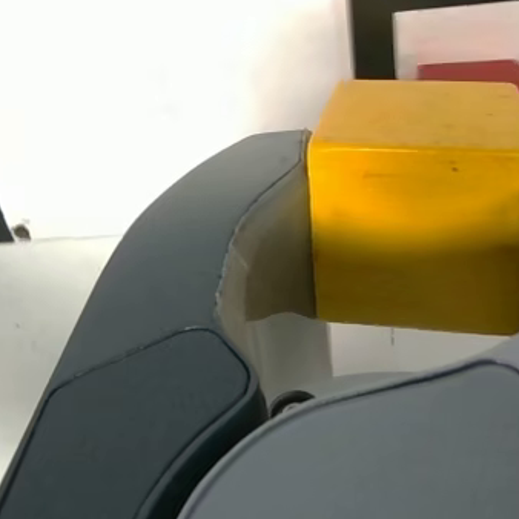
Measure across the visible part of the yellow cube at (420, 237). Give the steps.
True size: about 5.1 cm
Opposite edges: (416, 327), (427, 82)
Size in the image = sqrt((427 - 416)^2 + (327 - 82)^2) = 245 px
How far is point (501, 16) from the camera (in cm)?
23.6
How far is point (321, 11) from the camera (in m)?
0.24
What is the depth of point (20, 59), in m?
0.25
